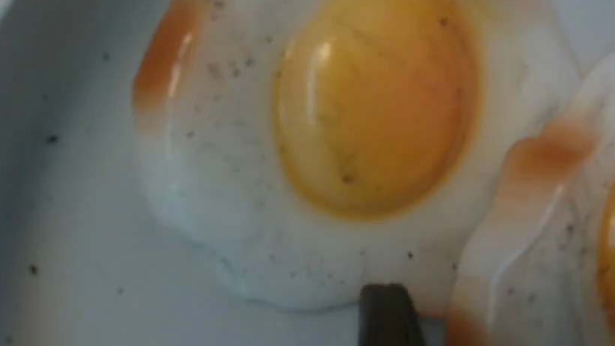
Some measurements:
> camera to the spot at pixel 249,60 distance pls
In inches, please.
4.1 inches.
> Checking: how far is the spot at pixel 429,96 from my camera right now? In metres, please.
0.111 metres.
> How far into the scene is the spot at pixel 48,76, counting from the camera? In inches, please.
3.9 inches.
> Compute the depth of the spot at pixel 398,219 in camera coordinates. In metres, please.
0.115 metres.
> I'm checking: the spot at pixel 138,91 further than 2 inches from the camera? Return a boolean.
True
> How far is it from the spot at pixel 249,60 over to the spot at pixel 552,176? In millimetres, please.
51 millimetres.
